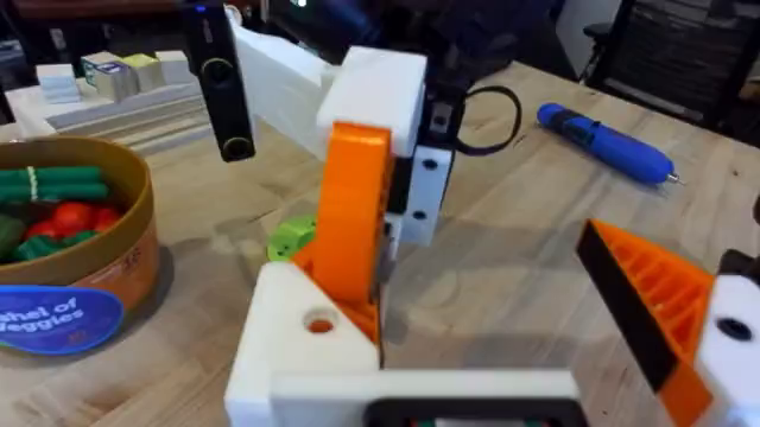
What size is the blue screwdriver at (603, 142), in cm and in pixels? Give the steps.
Physical span ≈ 21.6 cm
Edges: (538, 110), (680, 181)
Span in the image = √((680 − 538)² + (181 − 110)²) = 159 px
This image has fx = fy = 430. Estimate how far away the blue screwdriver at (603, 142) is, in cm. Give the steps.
Distance = focal length × physical span ÷ span in the image = 430 × 21.6 ÷ 159 = 58.4 cm
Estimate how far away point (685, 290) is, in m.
0.124
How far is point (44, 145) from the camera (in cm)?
31.3
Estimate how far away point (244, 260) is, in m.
0.380
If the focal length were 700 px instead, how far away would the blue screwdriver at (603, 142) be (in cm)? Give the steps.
Distance = focal length × physical span ÷ span in the image = 700 × 21.6 ÷ 159 = 95.1 cm
